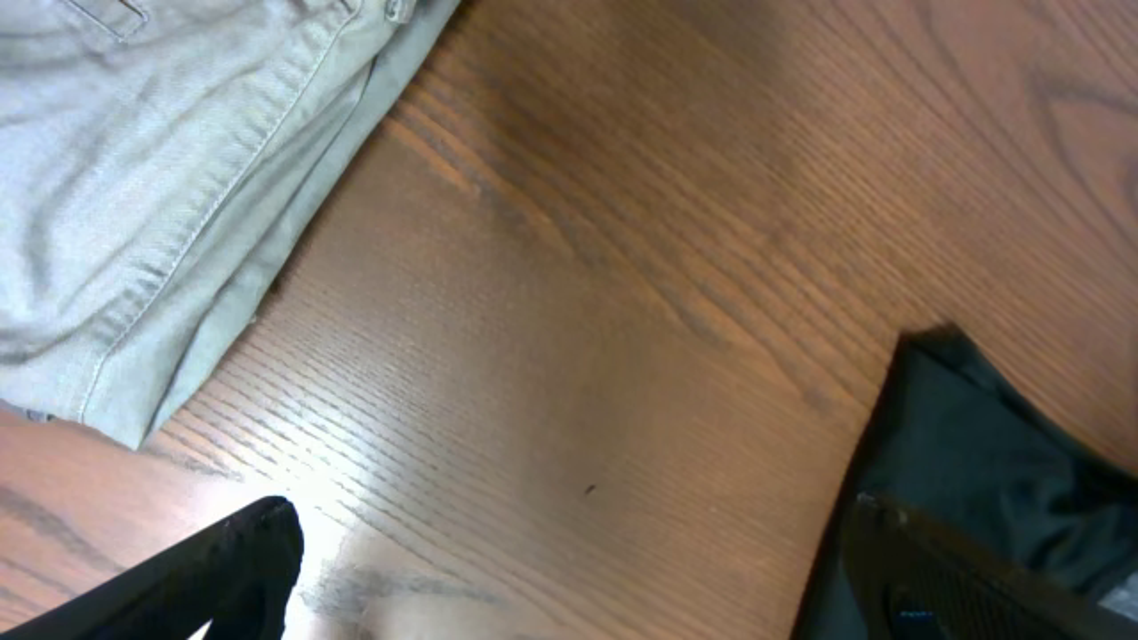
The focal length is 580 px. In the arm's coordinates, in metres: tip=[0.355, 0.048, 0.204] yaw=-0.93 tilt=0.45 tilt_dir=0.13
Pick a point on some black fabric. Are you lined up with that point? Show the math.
Black fabric: at (962, 454)
Going straight down, the gripper lands at: (478, 357)
Gap right in the image ≈ 0.308 m
Gap up in the image ≈ -0.067 m
Image right, in the arm's axes = (cos(yaw), sin(yaw)) = (cos(-0.93), sin(-0.93)) = (0.598, -0.802)
Image up, in the arm's axes = (-sin(yaw), cos(yaw)) = (0.802, 0.598)
Move = gap right × image right + gap up × image up = 0.308 × (0.598, -0.802) + (-0.067) × (0.802, 0.598) = (0.130, -0.287) m
New position = tip + move = (0.355, 0.048) + (0.130, -0.287) = (0.485, -0.239) m
Length of the move = √(0.130² + (-0.287)²) = 0.315 m
Lined up (within 0.02 m)? 0.315 ≥ 0.02, so no
